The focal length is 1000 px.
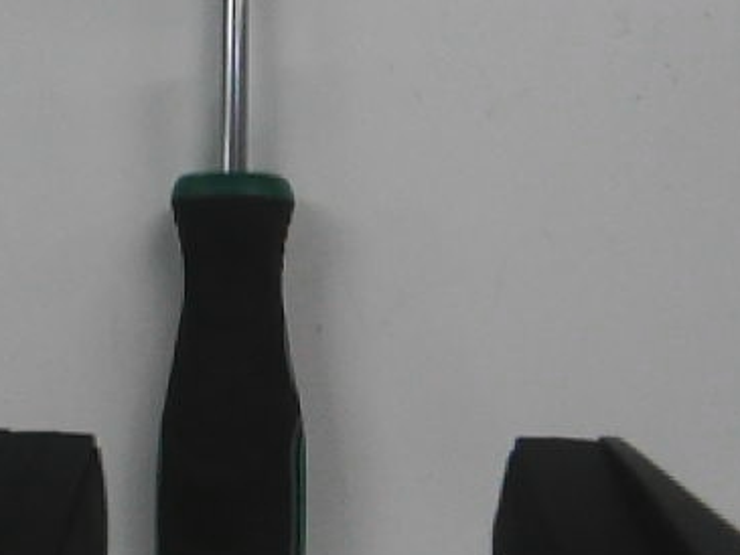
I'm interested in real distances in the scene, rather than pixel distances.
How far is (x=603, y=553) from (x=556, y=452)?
0.016 meters

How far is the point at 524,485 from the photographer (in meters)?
0.106

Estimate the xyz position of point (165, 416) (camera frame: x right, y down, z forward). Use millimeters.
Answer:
(-41, 28, 200)

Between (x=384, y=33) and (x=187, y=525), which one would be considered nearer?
(x=187, y=525)

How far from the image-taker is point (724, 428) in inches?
9.15

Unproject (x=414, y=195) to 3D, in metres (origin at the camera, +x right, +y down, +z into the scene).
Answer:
(0.010, -0.018, 0.225)

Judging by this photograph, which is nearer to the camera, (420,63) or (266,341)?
(266,341)

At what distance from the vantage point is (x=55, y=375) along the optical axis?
0.714 feet

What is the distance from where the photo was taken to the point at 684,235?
0.758 feet

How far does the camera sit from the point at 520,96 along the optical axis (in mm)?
227

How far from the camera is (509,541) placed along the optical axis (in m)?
0.110

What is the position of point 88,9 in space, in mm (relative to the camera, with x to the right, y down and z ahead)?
(-62, -59, 217)

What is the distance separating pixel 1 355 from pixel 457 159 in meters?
0.109

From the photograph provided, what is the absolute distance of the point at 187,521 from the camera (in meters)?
0.191

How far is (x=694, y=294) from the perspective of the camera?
0.759 ft

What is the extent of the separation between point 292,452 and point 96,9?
0.106m

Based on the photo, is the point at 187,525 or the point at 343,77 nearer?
the point at 187,525

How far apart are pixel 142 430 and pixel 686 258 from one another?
4.99 inches

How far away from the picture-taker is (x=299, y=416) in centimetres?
20.3

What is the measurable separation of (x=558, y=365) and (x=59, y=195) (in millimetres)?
117
